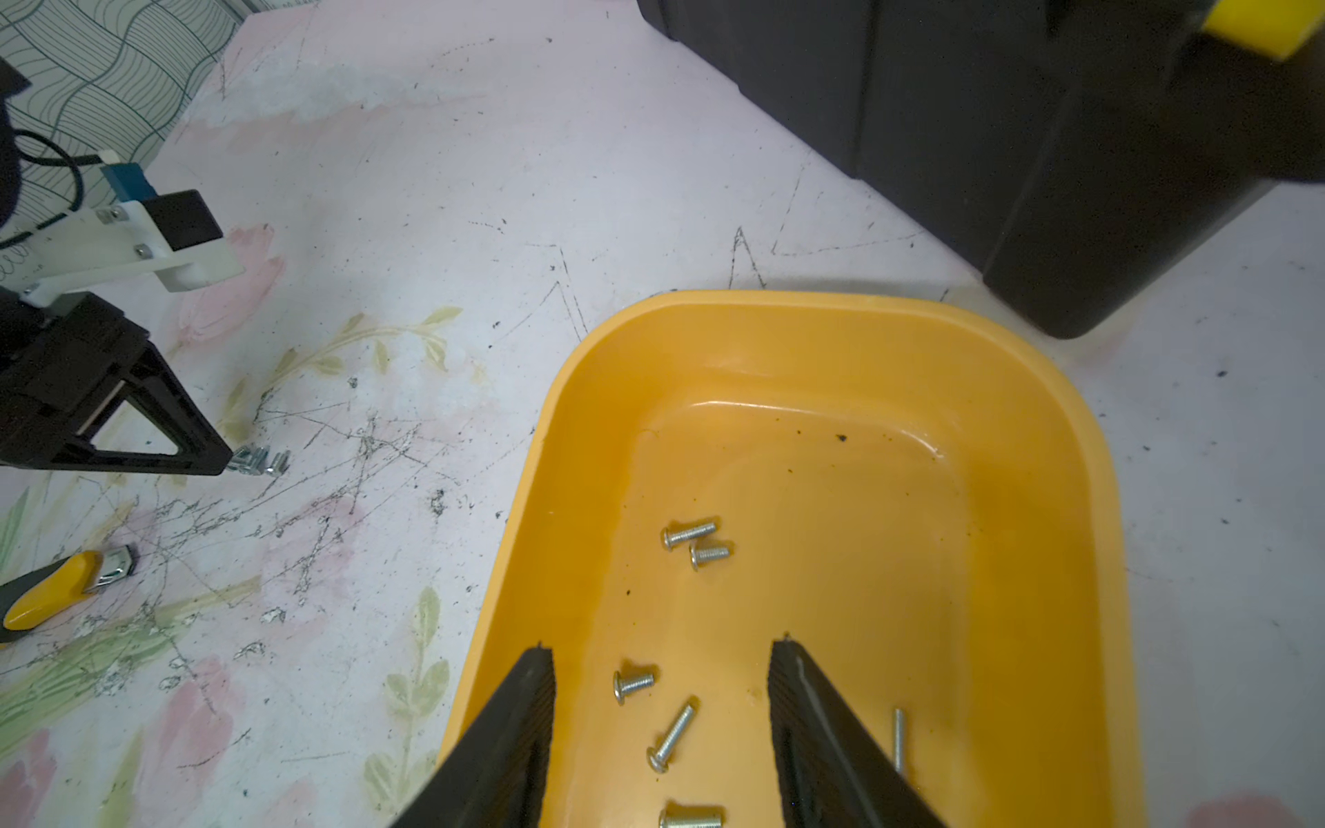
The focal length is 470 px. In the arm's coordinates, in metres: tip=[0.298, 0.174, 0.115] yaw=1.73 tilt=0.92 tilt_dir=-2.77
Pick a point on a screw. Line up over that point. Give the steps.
Screw: pixel (660, 754)
Where the gripper would land: (725, 653)
Gap right in the picture ≈ -0.025 m
Gap up in the picture ≈ -0.032 m
Picture right, in the arm's axes = (cos(yaw), sin(yaw)) = (cos(1.73), sin(1.73)) = (-0.159, 0.987)
Picture up, in the arm's axes = (-sin(yaw), cos(yaw)) = (-0.987, -0.159)
Move = gap right × picture right + gap up × picture up = -0.025 × (-0.159, 0.987) + (-0.032) × (-0.987, -0.159) = (0.036, -0.020) m
Goal = tip + move = (0.298, 0.174) + (0.036, -0.020) = (0.334, 0.154) m
Distance to move = √(0.036² + (-0.020)²) = 0.041 m
Lined up before moving (within 0.02 m)? 0.041 ≥ 0.02, so no
